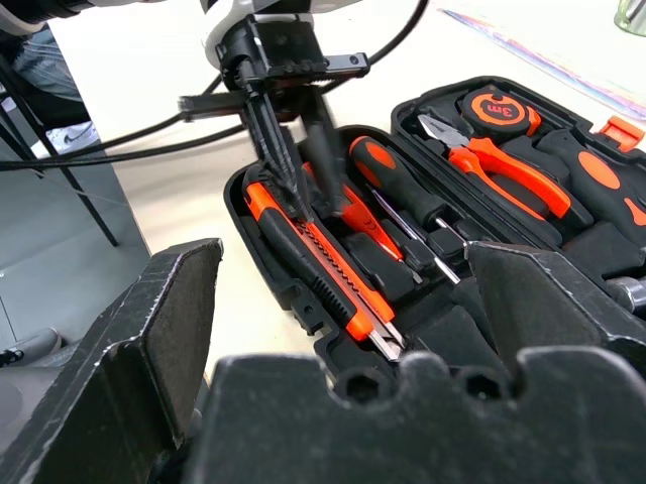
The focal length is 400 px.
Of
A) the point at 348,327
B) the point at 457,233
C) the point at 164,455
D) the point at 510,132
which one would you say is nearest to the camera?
the point at 164,455

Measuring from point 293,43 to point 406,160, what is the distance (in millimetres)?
122

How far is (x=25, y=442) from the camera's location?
4.8 cm

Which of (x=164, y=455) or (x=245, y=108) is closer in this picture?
(x=164, y=455)

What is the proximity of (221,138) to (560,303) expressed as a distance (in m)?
0.31

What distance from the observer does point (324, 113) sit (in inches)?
9.65

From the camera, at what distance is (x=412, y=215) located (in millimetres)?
269

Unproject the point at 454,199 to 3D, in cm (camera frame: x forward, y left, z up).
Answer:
(27.2, -9.3, 2.7)

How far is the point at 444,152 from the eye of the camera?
307mm

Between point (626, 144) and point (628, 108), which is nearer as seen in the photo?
point (626, 144)

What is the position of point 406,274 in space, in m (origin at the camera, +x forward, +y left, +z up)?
(0.238, -0.053, -0.021)

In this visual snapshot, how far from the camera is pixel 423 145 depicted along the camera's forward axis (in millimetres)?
302

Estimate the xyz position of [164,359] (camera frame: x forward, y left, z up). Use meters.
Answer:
(0.063, 0.024, -0.019)

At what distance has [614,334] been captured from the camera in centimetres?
5.7

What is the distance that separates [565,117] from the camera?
325 millimetres

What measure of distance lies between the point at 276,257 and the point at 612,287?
0.20 meters

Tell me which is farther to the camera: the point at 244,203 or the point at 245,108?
the point at 244,203

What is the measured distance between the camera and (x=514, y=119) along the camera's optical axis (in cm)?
32.3

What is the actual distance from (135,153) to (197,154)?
4.7 cm

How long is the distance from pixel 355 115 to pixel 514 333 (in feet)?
1.02

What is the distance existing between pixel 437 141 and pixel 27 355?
112.5cm

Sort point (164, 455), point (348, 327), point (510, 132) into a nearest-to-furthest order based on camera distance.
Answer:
point (164, 455) → point (348, 327) → point (510, 132)

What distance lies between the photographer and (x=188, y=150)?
0.33 meters
